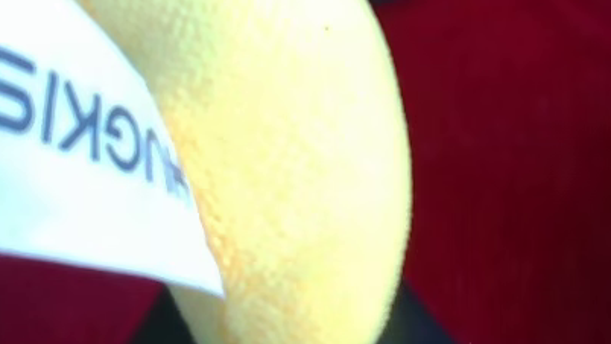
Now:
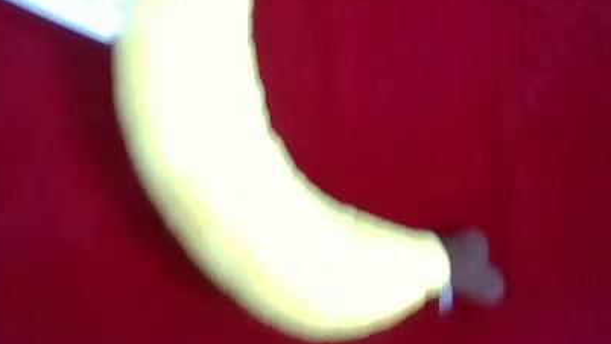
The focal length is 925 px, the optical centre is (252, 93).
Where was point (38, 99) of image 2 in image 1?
out of view
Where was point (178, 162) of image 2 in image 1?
out of view
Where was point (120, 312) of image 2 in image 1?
out of view
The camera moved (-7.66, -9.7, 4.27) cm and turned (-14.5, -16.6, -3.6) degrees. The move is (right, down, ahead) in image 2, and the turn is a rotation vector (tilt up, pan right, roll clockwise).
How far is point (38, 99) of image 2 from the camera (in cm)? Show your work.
Match in image 1: out of view, so can't triangulate
Depth ≈ 33.6 cm
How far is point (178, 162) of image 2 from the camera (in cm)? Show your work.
Match in image 1: out of view, so can't triangulate
Depth ≈ 30.1 cm
